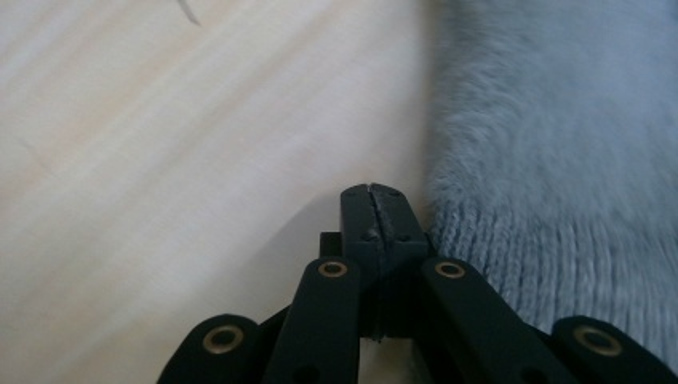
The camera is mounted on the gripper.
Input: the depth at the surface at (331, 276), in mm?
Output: 72 mm
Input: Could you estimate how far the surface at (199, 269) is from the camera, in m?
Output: 0.116 m
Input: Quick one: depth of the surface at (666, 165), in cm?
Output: 9.4 cm
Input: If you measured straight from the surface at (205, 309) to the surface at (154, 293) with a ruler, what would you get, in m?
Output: 0.018 m
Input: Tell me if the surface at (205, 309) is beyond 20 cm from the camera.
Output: No
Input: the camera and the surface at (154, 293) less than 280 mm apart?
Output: Yes
